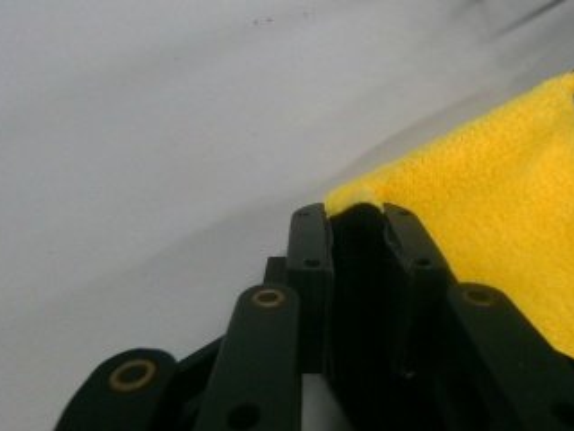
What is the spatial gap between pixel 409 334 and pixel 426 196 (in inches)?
1.91

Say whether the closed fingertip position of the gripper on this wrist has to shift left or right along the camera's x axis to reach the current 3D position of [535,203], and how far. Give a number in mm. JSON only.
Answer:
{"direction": "right", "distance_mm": 60}

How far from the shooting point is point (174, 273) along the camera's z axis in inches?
4.35

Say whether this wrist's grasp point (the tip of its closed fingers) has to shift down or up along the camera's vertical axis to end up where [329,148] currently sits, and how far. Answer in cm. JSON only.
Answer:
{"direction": "up", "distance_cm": 3.1}

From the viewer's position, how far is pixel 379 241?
90mm

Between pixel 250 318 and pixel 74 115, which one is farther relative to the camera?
pixel 74 115

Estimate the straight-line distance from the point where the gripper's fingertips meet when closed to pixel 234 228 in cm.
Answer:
3.3

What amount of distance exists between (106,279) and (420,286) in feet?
0.269

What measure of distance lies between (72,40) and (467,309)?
0.485 feet

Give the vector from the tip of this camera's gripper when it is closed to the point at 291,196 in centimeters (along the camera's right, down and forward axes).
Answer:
(-1.5, -1.4, 1.2)

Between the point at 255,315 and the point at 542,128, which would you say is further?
the point at 542,128

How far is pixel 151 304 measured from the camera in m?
0.106

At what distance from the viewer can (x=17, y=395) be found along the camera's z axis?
95mm

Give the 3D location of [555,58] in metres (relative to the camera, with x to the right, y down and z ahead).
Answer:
(0.125, -0.073, 0.172)

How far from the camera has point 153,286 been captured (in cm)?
10.8

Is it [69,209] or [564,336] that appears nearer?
[564,336]

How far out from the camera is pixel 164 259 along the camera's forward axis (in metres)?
0.112

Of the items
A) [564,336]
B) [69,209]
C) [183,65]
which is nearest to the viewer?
[564,336]

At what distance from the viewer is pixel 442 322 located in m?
0.069

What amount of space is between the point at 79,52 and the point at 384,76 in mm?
110

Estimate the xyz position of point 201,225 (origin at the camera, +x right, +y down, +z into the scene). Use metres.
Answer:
(-0.025, 0.003, 0.117)

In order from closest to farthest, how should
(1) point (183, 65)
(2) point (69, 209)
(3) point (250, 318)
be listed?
1. (3) point (250, 318)
2. (2) point (69, 209)
3. (1) point (183, 65)

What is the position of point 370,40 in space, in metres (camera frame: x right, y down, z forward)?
(0.035, -0.072, 0.158)

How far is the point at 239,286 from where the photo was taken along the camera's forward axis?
0.112 m

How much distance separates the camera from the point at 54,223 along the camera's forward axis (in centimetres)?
11.2

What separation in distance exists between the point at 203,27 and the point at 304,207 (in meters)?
0.083

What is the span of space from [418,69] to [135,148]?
0.113 metres
